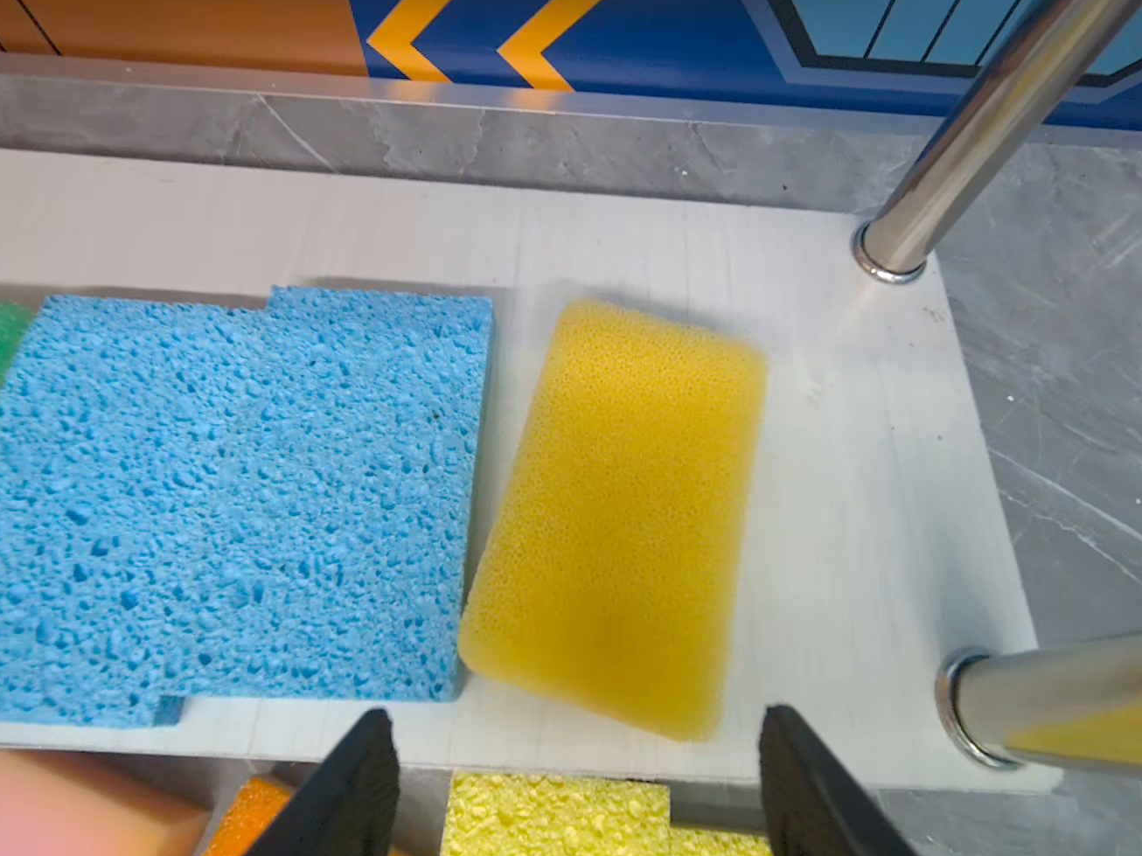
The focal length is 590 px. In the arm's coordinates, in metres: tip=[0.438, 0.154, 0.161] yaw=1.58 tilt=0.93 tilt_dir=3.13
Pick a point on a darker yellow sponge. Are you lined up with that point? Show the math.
Darker yellow sponge: at (621, 519)
Going straight down, the gripper lands at: (565, 727)
Offset right in the image ~ 0.015 m
Offset up in the image ~ 0.050 m
Image right, in the arm's axes = (cos(yaw), sin(yaw)) = (cos(1.58), sin(1.58)) = (-0.009, 1.000)
Image up, in the arm's axes = (-sin(yaw), cos(yaw)) = (-1.000, -0.009)
Move = offset right * image right + offset up * image up = 0.015 * (-0.009, 1.000) + 0.050 * (-1.000, -0.009) = (-0.050, 0.015) m
New position = tip + move = (0.438, 0.154) + (-0.050, 0.015) = (0.388, 0.169) m
Distance to move = sqrt((-0.050)**2 + 0.015**2) = 0.052 m
Lined up (within 0.02 m)? 0.052 >= 0.02, so no
